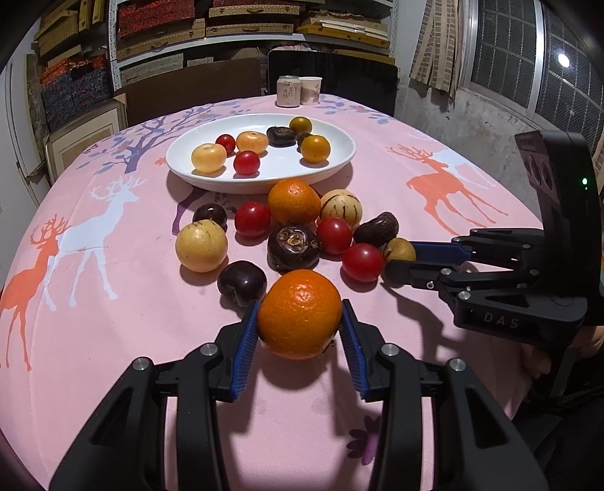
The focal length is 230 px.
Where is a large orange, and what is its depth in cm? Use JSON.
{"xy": [300, 314], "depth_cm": 9.5}
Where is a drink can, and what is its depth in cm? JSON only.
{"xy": [289, 91], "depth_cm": 51.5}
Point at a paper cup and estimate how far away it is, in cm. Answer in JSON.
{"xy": [312, 91], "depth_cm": 54.3}
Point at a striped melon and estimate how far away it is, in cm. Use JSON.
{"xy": [341, 208], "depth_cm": 19.6}
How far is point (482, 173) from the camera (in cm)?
33.7
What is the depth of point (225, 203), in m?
0.237
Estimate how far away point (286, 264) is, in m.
0.170
